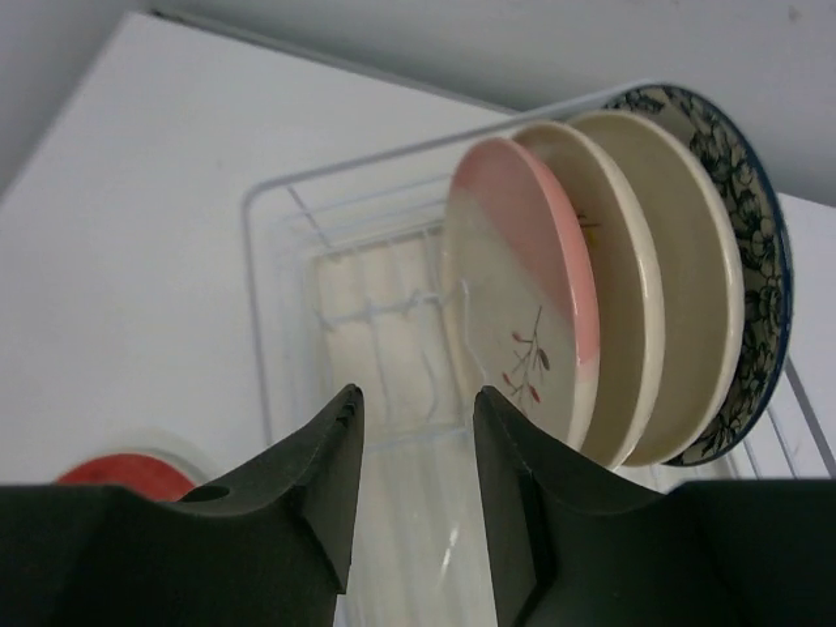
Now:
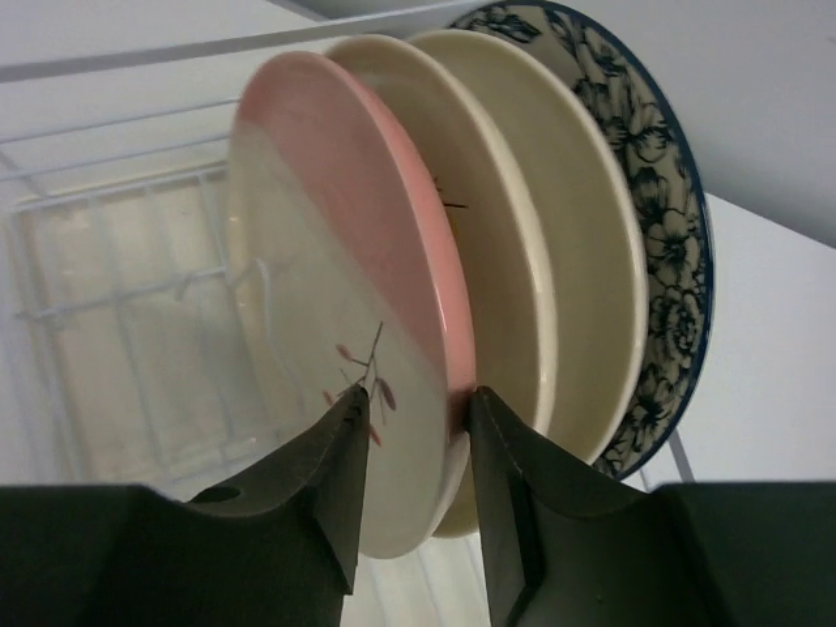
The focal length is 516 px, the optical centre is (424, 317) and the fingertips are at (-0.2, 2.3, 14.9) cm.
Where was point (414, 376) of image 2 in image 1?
[562, 343]
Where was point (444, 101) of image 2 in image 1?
[585, 157]
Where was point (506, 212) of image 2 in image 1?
[622, 226]
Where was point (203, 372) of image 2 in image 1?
[419, 367]
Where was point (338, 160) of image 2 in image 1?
[517, 201]
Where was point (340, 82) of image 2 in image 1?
[517, 155]
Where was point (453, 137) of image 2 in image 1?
[591, 180]
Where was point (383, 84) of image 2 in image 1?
[548, 152]
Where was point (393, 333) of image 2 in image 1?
[550, 314]
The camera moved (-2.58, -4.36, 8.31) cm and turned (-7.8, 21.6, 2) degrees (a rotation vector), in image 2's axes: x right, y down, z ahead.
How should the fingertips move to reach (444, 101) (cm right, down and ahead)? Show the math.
Match in image 1: (585, 157)
Lens distortion: small
With the camera's turn undone = (585, 157) rotated by (7.8, -21.6, -2) degrees = (381, 82)
Shift in x = 381 - 444 = -63 px
Pixels from centre = 381 - 424 = -43 px
Depth = (focal length · move right - pixels from centre · move ahead) / shift = (516 · (-2.58) - (-43) · 8.31) / (-63) = (-1331.28 - (-357.33)) / (-63) = -973.95 / (-63) = 15.5 cm
Right of the camera = (x - centre x) · depth / focal length = (444 - 424) · 15.5 / 516 = 0.6 cm
Down from the camera = (y - centre y) · depth / focal length = (101 - 317) · 15.5 / 516 = -6.5 cm
From the fingertips = (right, down, depth) - fingertips = (0.6, -6.5, 15.5) - (-0.2, 2.3, 14.9) = (0.8, -8.8, 0.6) cm
Would closing now pinch that exact spot? no
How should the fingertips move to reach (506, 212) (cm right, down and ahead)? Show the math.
Match in image 1: (622, 226)
Lens distortion: small
With the camera's turn undone = (622, 226) rotated by (7.8, -21.6, -2) degrees = (417, 156)
Shift in x = 417 - 506 = -89 px
Pixels from centre = 417 - 424 = -7 px
Depth = (focal length · move right - pixels from centre · move ahead) / shift = (516 · (-2.58) - (-7) · 8.31) / (-89) = (-1331.28 - (-58.17)) / (-89) = -1273.11 / (-89) = 14.3 cm
Right of the camera = (x - centre x) · depth / focal length = (506 - 424) · 14.3 / 516 = 2.3 cm
Down from the camera = (y - centre y) · depth / focal length = (212 - 317) · 14.3 / 516 = -2.9 cm
From the fingertips = (right, down, depth) - fingertips = (2.3, -2.9, 14.3) - (-0.2, 2.3, 14.9) = (2.5, -5.2, -0.6) cm
Would closing now pinch that exact spot? no
